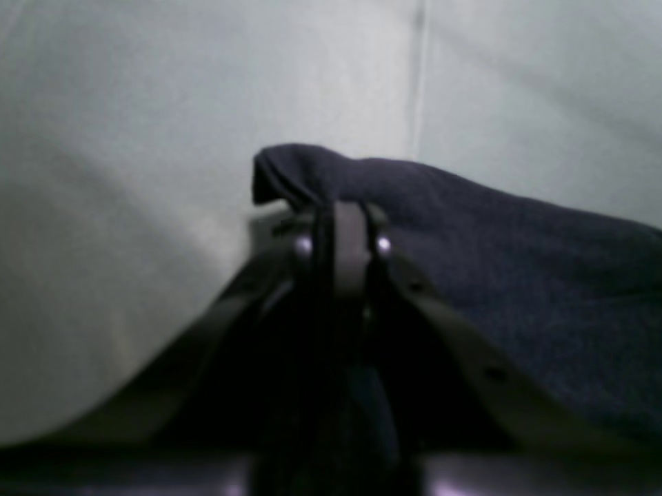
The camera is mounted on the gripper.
what depth is the point at (338, 29) at
Answer: about 245 mm
what depth is the point at (93, 21) at
Answer: about 237 mm
what depth is the point at (103, 133) at
Answer: about 208 mm
what depth is the point at (145, 273) at
Answer: about 181 mm
what depth is the point at (649, 112) at
Answer: about 231 mm
